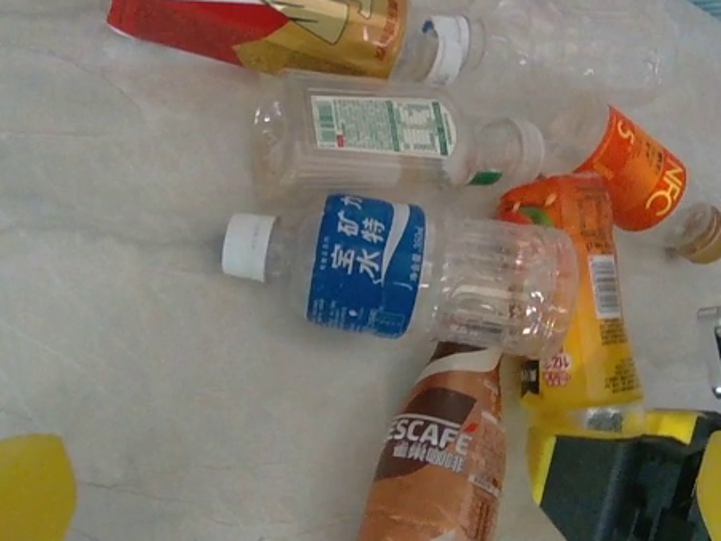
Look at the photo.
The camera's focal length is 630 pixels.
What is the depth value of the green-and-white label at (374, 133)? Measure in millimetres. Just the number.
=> 292
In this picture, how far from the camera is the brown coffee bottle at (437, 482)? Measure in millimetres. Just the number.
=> 275
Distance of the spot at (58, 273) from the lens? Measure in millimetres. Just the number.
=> 277
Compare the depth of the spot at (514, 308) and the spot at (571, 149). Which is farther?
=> spot at (571, 149)
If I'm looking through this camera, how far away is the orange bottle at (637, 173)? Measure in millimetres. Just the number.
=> 370
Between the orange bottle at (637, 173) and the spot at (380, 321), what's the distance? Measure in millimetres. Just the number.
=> 200
